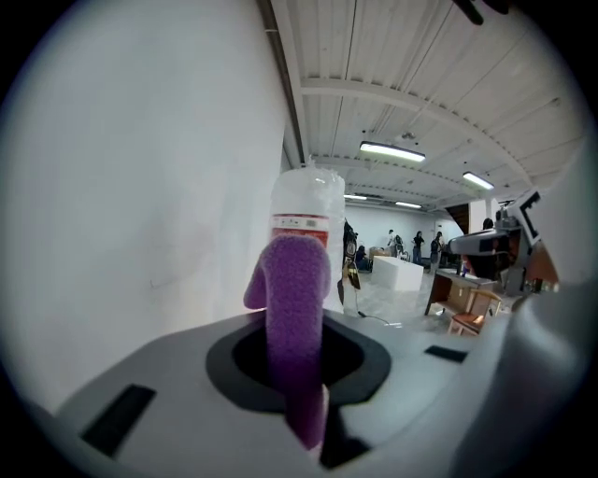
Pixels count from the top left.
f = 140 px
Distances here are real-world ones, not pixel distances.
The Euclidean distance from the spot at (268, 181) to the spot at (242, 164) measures 425 millimetres.
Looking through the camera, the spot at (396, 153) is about 1761 millimetres away.
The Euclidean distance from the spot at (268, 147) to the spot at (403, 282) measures 3374 millimetres.
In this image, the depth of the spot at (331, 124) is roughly 1779 millimetres.
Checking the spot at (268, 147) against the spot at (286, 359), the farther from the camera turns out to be the spot at (268, 147).
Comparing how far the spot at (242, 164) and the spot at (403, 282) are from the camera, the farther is the spot at (403, 282).
